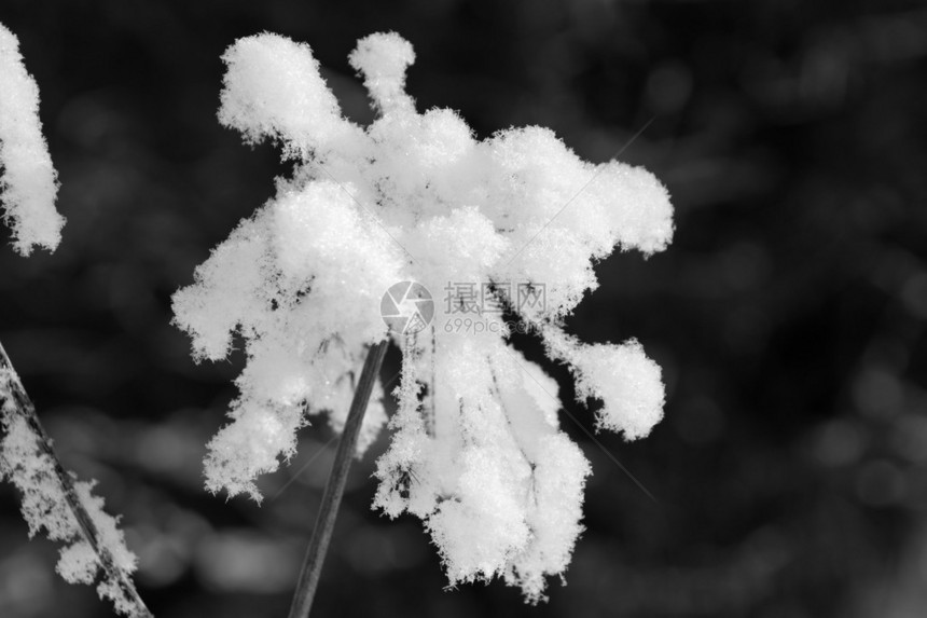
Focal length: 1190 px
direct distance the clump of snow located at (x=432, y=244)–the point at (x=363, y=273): 0.4 inches
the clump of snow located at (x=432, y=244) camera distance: 5.5 inches
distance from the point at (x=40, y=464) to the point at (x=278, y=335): 1.3 inches
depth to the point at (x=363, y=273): 5.2 inches
